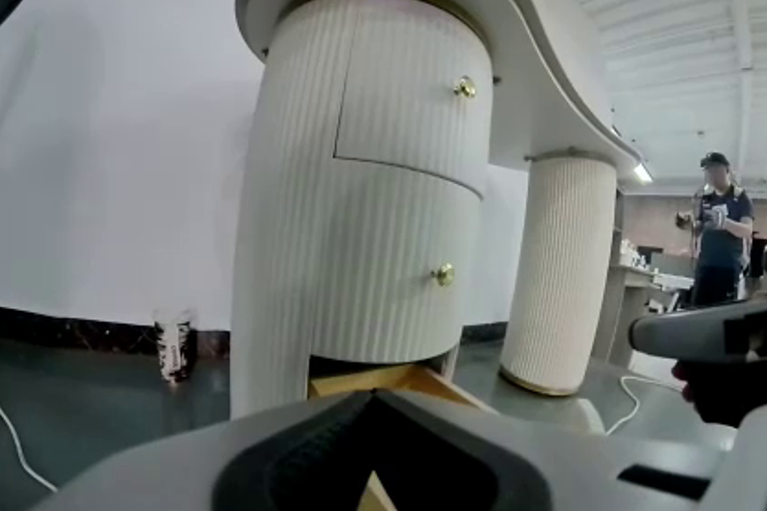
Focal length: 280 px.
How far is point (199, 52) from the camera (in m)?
0.57
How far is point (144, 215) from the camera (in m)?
0.58
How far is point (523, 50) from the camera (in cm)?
34.3
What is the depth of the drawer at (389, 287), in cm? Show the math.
Physical size: about 21.5 cm
Edge pixels: (380, 361), (405, 170)
Size in the image = sqrt((405 - 380)^2 + (361 - 170)^2) = 193 px
Distance from the camera = focal length * physical size / size in the image = 280 * 21.5 / 193 = 31.2 cm
